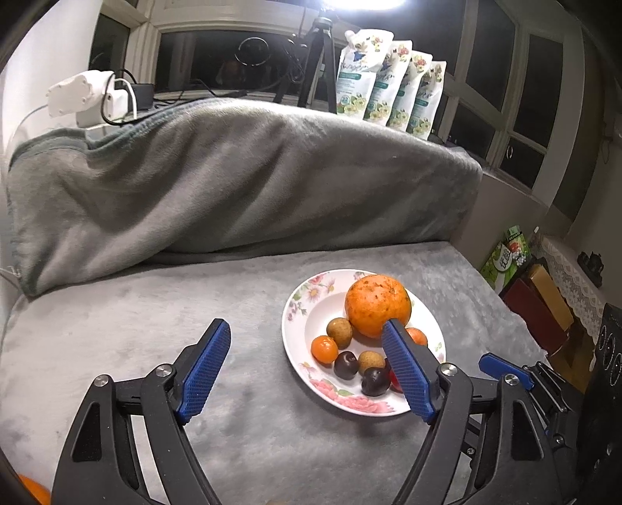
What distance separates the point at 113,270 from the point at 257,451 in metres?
0.265

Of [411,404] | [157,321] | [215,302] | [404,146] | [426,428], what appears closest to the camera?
[411,404]

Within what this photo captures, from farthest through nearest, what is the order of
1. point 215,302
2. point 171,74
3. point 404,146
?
point 171,74, point 404,146, point 215,302

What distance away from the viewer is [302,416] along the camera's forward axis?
0.173 meters

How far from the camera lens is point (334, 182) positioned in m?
0.294

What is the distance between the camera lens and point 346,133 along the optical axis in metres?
0.262

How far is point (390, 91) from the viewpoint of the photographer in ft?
1.286

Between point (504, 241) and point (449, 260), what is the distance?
43.1cm

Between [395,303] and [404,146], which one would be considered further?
[404,146]

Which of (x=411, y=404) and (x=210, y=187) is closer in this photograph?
(x=411, y=404)

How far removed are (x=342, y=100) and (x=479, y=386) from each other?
507 millimetres

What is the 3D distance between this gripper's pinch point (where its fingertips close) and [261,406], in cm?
11.0

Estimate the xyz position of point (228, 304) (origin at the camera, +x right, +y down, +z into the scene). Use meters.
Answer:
(-0.087, 0.052, 0.254)

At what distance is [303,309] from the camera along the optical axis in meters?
0.244

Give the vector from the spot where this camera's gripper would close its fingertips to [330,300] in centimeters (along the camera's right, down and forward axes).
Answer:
(2.8, 1.4, 13.8)

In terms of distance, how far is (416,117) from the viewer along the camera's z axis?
45.6 centimetres

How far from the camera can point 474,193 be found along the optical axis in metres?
0.400

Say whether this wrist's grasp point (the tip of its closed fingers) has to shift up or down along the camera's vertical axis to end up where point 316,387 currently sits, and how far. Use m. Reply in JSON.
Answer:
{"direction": "down", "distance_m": 0.067}

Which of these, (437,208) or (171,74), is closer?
(437,208)

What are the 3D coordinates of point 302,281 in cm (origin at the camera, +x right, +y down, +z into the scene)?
(-0.5, 2.9, 30.3)

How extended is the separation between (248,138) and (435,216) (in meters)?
0.364

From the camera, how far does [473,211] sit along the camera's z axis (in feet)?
1.503

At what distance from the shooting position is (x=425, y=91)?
415 millimetres

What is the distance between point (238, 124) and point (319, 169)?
0.110 meters

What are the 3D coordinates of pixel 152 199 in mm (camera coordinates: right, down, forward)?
(-177, -68, 227)

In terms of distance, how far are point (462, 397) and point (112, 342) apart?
28.2 cm

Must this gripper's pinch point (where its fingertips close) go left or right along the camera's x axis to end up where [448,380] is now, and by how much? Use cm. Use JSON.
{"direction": "right", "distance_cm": 5.0}
